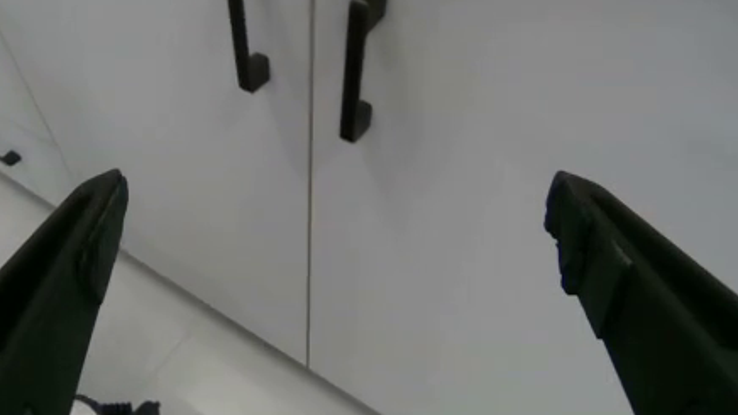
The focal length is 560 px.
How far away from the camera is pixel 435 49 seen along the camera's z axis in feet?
0.939

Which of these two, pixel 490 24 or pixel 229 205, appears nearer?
pixel 490 24

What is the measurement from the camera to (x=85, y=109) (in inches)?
21.76

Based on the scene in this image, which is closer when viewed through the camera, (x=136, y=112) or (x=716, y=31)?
(x=716, y=31)

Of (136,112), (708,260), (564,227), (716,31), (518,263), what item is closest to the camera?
(564,227)

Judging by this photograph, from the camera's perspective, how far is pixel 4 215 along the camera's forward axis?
94.7cm

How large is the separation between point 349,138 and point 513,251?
0.414 feet

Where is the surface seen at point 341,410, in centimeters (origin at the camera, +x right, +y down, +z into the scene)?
(-4.3, 29.6, 80.6)

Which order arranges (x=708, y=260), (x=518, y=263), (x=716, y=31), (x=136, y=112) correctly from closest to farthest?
(x=716, y=31) → (x=708, y=260) → (x=518, y=263) → (x=136, y=112)

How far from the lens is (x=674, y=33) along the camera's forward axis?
0.226 meters

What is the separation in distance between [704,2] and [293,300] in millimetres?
474

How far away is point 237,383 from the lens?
2.683 ft

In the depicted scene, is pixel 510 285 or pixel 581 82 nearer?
pixel 581 82

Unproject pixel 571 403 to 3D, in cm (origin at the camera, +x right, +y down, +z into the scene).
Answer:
(15.4, 15.2, 44.9)

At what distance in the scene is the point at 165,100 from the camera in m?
0.458

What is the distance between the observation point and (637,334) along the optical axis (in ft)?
0.321

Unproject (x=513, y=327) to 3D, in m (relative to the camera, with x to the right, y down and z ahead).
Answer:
(0.103, 0.088, 0.419)

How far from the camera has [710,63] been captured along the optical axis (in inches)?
8.98

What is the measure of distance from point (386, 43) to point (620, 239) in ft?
0.717

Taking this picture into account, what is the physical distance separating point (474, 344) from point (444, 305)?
0.151ft

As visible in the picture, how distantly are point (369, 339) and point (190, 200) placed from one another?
236 millimetres

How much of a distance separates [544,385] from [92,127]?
0.507 m

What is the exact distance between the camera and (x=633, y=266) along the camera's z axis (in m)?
0.099
